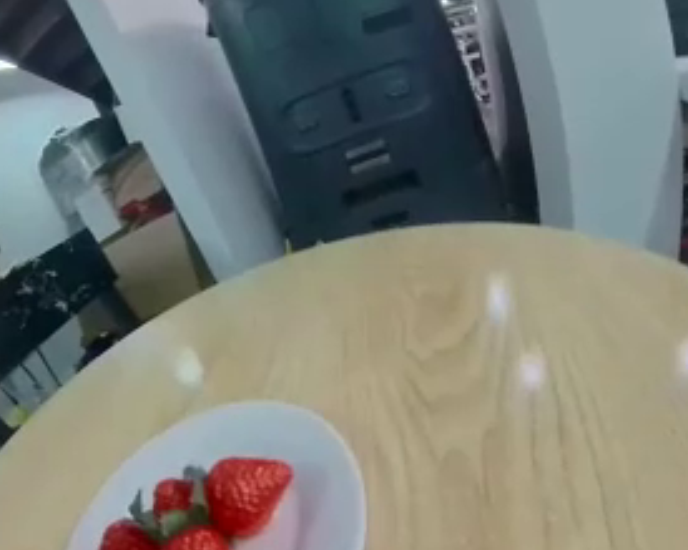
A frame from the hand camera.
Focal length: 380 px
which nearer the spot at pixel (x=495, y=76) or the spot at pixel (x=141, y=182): spot at pixel (x=495, y=76)
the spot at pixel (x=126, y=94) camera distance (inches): 30.7
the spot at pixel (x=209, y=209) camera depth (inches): 35.6
